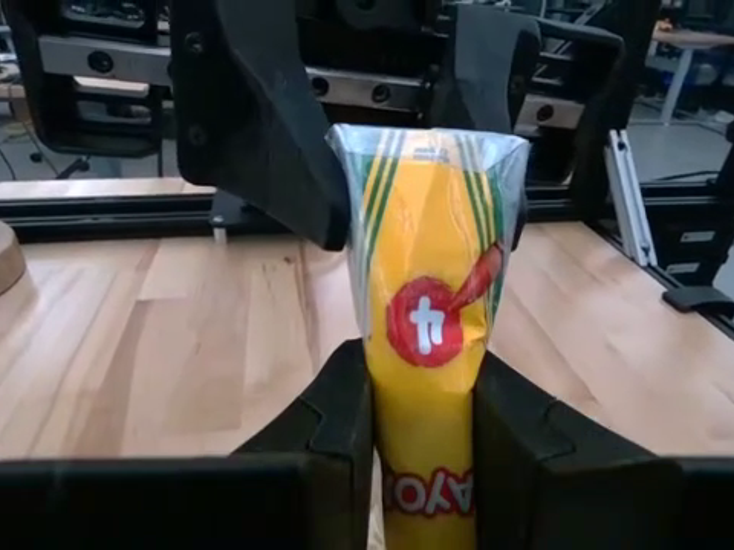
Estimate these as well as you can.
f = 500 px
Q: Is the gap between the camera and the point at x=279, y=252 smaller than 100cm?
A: yes
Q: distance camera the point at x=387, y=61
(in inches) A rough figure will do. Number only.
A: 6
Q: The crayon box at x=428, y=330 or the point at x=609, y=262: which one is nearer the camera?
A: crayon box at x=428, y=330
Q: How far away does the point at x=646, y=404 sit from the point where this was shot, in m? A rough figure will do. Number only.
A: 0.32
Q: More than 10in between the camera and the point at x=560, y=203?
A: yes
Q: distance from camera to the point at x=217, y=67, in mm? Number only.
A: 128
